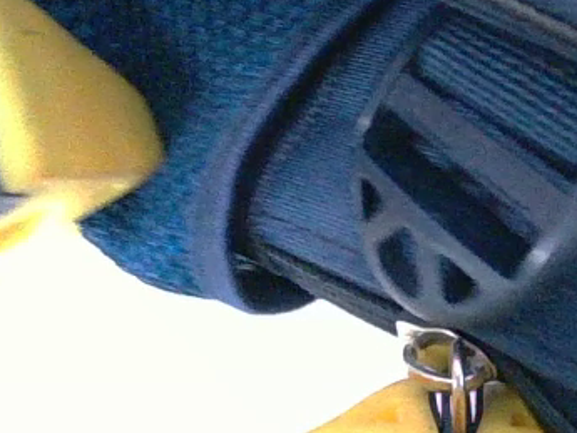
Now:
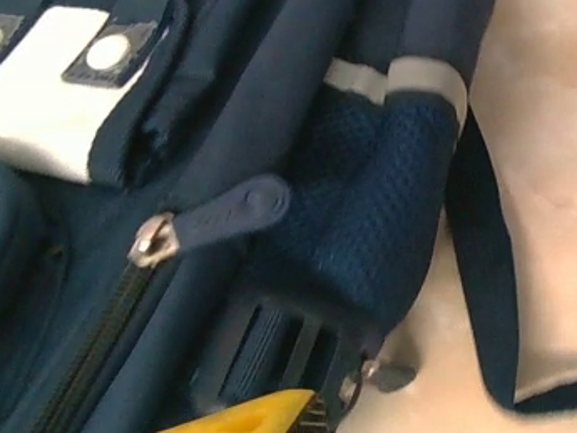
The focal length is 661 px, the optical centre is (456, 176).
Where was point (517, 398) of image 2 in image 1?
out of view
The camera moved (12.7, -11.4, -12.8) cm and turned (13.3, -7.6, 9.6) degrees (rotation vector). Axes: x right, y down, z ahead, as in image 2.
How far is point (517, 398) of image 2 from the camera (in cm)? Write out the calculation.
Match in image 1: out of view, so can't triangulate
Depth by eye ≈ 22.5 cm
